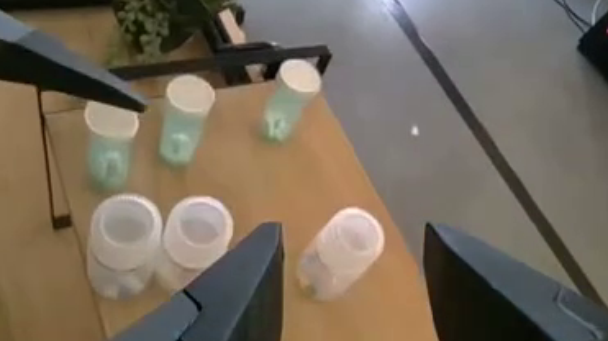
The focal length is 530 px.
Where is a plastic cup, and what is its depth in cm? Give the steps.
Position in the image: (179, 117)
Edge pixels: (163, 112), (204, 127)
Size in pixels = √((204 − 163)² + (127 − 112)²) = 44 px
Actual size ≈ 2.5 cm
Distance = focal length × actual size ÷ size in pixels = 530 × 2.5 ÷ 44 = 30.1 cm
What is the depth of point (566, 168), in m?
2.084
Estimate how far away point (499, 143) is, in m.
2.031
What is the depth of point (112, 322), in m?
0.273
